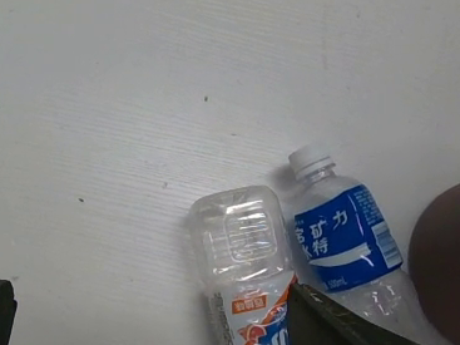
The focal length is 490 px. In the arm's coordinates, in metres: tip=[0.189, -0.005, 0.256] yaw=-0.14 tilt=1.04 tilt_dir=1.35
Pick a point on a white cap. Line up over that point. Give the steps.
White cap: at (308, 158)
Where the gripper would land: (120, 307)
Error right in the image ≈ 0.143 m
Error up in the image ≈ 0.115 m
Image right, in the arm's axes = (cos(yaw), sin(yaw)) = (cos(-0.14), sin(-0.14)) = (0.990, -0.140)
Image up, in the arm's axes = (-sin(yaw), cos(yaw)) = (0.140, 0.990)
Move = error right * image right + error up * image up = 0.143 * (0.990, -0.140) + 0.115 * (0.140, 0.990) = (0.158, 0.094) m
Target = tip + move = (0.189, -0.005) + (0.158, 0.094) = (0.347, 0.089) m
Distance to move = sqrt(0.158^2 + 0.094^2) = 0.184 m
Lined up already (within 0.02 m)? 0.184 >= 0.02, so no
